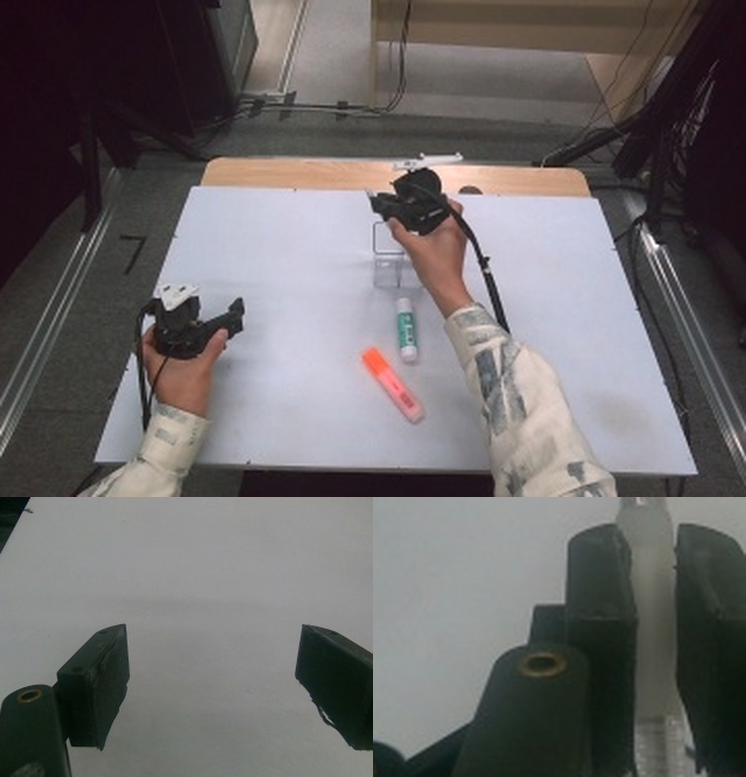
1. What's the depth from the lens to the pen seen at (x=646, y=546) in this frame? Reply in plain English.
From where the picture was taken, the pen seen at (x=646, y=546) is about 10.0 cm away.
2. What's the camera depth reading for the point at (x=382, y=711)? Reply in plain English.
Along the camera's viewing axis, the point at (x=382, y=711) is 26.3 cm out.
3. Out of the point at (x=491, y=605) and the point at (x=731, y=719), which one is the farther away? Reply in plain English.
Comparing the point at (x=491, y=605) with the point at (x=731, y=719), the object at greater depth is the point at (x=491, y=605).
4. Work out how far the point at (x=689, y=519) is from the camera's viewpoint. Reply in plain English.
The point at (x=689, y=519) has a depth from the camera of 28.1 cm.
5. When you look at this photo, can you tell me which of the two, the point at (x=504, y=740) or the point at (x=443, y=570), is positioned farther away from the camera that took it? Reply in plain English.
Seen from the camera, of the point at (x=504, y=740) and the point at (x=443, y=570) the further one is the point at (x=443, y=570).
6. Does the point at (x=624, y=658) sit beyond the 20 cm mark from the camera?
nope
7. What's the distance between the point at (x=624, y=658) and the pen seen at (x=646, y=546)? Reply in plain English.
The estimated distance from the pen seen at (x=646, y=546) to the point at (x=624, y=658) is 2.8 cm.
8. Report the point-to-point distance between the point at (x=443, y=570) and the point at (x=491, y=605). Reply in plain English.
The point at (x=443, y=570) and the point at (x=491, y=605) are 3.6 cm apart.
